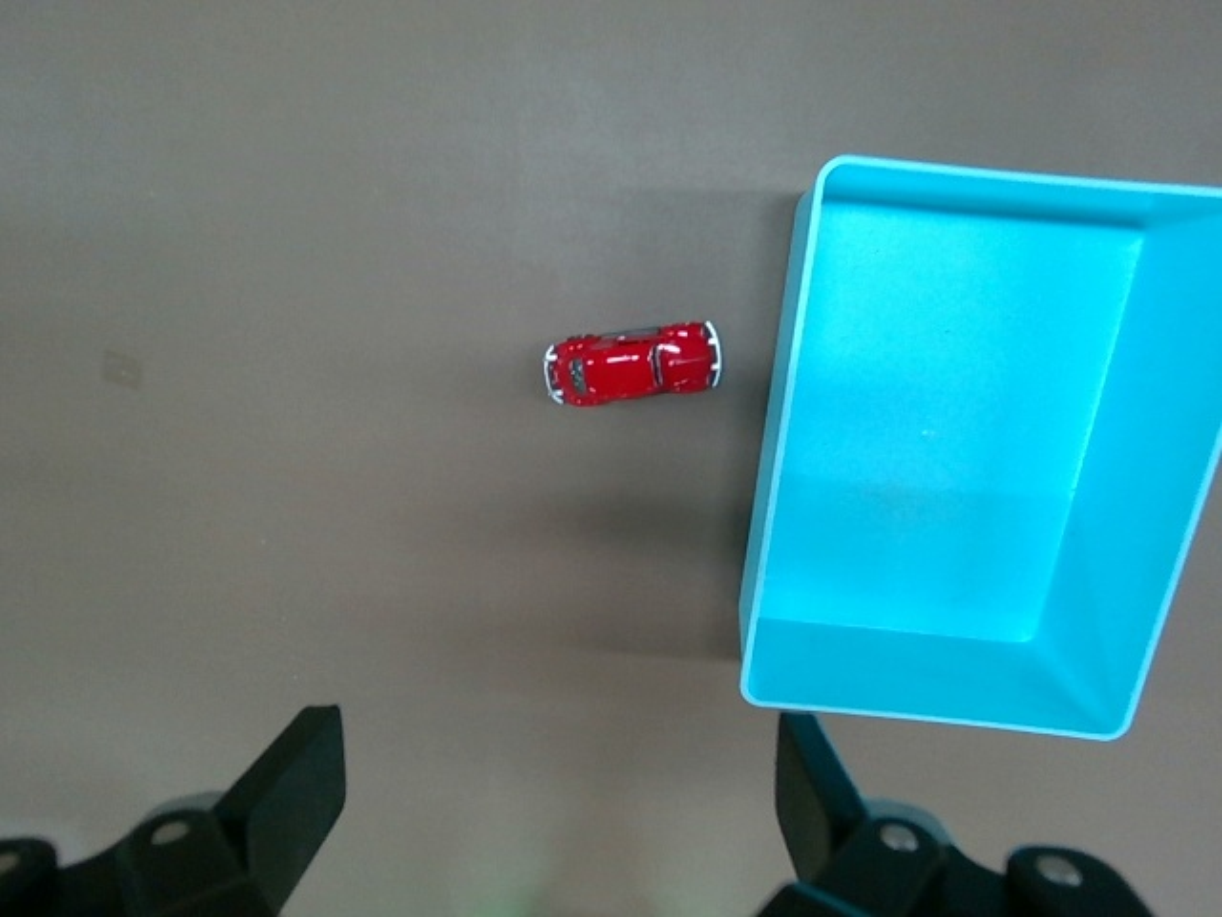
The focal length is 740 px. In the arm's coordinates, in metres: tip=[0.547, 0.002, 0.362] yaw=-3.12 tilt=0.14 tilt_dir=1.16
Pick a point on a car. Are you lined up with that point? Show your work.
Car: pixel (592, 371)
Going straight down, the gripper lands at: (625, 421)
Offset right in the image ≈ -0.018 m
Offset up in the image ≈ 0.040 m
Image right, in the arm's axes = (cos(yaw), sin(yaw)) = (cos(-3.12), sin(-3.12)) = (-1.000, -0.022)
Image up, in the arm's axes = (-sin(yaw), cos(yaw)) = (0.022, -1.000)
Move = offset right · image right + offset up · image up = -0.018 · (-1.000, -0.022) + 0.040 · (0.022, -1.000) = (0.019, -0.040) m
New position = tip + move = (0.547, 0.002) + (0.019, -0.040) = (0.566, -0.038) m
Length of the move = √(0.019² + (-0.040)²) = 0.044 m
Lined up (within 0.02 m)? 0.044 ≥ 0.02, so no
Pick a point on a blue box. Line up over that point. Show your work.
Blue box: pixel (990, 457)
Going straight down, the gripper lands at: (625, 421)
Offset right in the image ≈ 0.254 m
Offset up in the image ≈ -0.027 m
Image right, in the arm's axes = (cos(yaw), sin(yaw)) = (cos(-3.12), sin(-3.12)) = (-1.000, -0.022)
Image up, in the arm's axes = (-sin(yaw), cos(yaw)) = (0.022, -1.000)
Move = offset right · image right + offset up · image up = 0.254 · (-1.000, -0.022) + (-0.027) · (0.022, -1.000) = (-0.255, 0.021) m
New position = tip + move = (0.547, 0.002) + (-0.255, 0.021) = (0.292, 0.023) m
Length of the move = √((-0.255)² + 0.021²) = 0.256 m
Lined up to begin with (within 0.02 m)? 0.256 ≥ 0.02, so no
